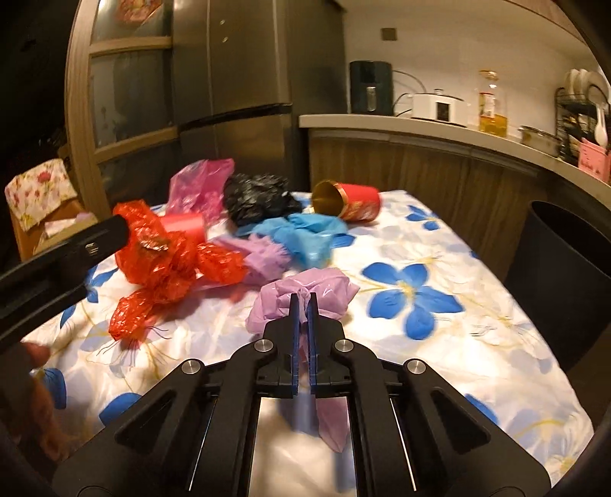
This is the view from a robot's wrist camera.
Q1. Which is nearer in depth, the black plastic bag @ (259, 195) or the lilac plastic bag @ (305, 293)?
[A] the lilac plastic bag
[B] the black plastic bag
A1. [A]

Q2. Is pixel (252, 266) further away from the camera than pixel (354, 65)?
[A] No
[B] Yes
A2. [A]

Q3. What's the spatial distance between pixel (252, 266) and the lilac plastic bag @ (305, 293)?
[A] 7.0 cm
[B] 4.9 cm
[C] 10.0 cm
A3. [A]

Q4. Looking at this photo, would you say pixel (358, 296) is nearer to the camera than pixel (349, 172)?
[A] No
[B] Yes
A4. [B]

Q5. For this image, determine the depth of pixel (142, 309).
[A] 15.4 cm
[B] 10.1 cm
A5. [A]

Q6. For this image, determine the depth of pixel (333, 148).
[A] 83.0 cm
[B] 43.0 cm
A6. [A]

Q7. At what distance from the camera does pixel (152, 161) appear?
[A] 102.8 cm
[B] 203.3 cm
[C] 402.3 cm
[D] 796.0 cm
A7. [A]

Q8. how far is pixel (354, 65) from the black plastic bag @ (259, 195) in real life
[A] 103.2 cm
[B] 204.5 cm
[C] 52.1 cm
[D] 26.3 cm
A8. [A]

